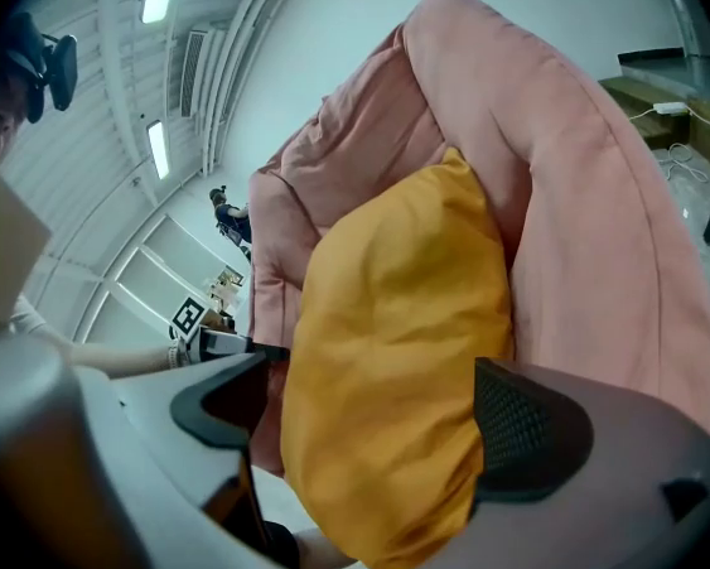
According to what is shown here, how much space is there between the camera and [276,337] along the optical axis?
380mm

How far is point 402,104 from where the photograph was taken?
0.214 metres

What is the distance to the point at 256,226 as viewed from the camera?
17.43 inches

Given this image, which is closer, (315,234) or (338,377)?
(338,377)

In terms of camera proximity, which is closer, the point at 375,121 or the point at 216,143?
the point at 375,121

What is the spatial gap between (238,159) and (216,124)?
1000mm

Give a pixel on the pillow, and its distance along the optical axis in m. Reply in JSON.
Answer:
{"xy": [392, 367], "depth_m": 0.146}

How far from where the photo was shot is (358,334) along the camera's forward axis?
176 millimetres

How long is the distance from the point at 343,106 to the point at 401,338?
1.197 ft

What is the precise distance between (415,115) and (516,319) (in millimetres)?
308

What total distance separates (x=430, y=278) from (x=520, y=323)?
0.306 feet

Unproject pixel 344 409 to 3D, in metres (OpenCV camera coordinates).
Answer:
(-0.010, 0.110, 0.154)

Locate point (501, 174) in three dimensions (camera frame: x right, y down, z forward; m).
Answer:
(0.140, -0.104, 0.136)

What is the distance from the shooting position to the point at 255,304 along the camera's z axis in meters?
0.426

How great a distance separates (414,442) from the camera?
0.379 feet

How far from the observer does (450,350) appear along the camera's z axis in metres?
0.131

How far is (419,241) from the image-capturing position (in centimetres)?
17.1

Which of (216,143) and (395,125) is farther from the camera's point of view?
(216,143)
